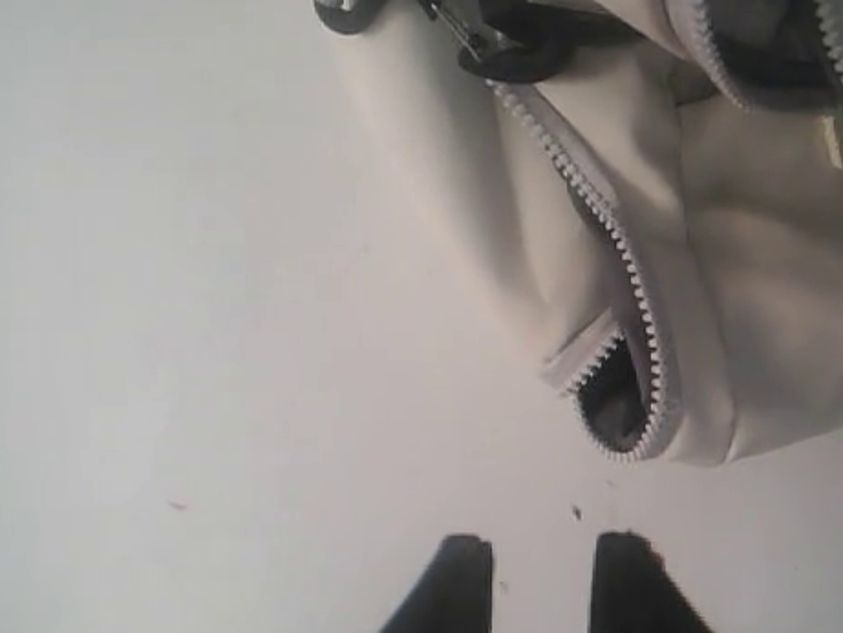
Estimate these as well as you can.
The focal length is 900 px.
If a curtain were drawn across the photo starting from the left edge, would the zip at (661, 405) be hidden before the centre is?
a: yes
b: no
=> b
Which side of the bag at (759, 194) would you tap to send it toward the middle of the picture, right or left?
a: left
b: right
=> b
